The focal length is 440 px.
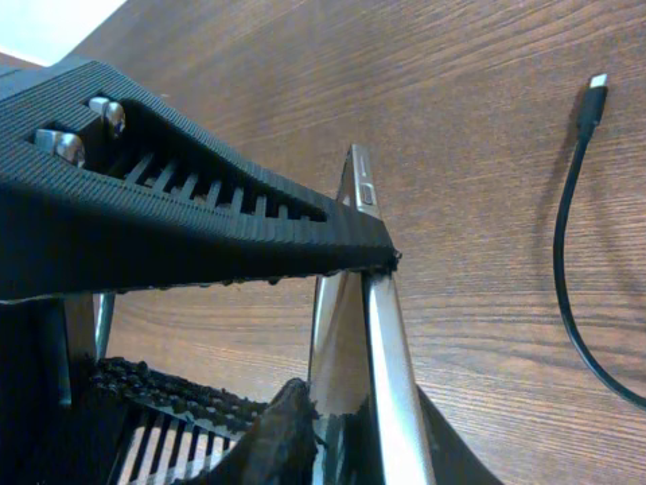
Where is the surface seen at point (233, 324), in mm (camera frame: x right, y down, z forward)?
(-77, 71, 387)

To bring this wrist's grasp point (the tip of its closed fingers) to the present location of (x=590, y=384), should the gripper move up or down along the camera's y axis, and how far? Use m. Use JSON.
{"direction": "down", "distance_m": 0.032}

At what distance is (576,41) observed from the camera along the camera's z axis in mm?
210

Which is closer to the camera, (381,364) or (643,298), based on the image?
(381,364)

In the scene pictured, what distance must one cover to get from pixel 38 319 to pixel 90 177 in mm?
73

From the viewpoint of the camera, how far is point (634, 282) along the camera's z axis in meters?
0.186

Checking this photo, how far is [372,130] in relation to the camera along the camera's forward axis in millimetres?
296

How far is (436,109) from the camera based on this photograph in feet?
0.859

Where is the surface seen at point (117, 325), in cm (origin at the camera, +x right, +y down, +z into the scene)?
(-24.5, 9.9, 54.3)

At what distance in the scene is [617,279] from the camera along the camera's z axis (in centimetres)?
19.0

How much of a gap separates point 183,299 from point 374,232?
38.5 cm

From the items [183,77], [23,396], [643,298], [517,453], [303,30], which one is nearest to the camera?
[23,396]

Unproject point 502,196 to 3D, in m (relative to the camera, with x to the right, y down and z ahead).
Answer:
(0.098, -0.025, 0.230)

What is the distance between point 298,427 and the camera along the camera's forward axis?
0.082m

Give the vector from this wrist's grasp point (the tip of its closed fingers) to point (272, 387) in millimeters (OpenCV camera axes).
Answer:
(-46, 79, 253)

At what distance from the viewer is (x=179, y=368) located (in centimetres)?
44.1

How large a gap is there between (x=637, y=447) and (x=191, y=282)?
0.209 m

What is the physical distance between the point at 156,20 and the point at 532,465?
0.587m

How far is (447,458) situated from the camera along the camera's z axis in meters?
0.060

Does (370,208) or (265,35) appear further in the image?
(265,35)

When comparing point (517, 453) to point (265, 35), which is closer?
point (517, 453)

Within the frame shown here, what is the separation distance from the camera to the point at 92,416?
0.437 ft

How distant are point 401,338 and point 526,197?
0.578 feet

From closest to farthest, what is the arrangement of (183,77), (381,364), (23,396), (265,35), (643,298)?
(381,364)
(23,396)
(643,298)
(265,35)
(183,77)

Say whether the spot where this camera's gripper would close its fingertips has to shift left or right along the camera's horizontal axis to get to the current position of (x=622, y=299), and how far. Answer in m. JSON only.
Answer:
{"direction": "right", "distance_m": 0.130}

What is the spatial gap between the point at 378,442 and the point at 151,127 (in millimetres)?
77

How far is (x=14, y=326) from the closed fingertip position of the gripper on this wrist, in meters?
0.081
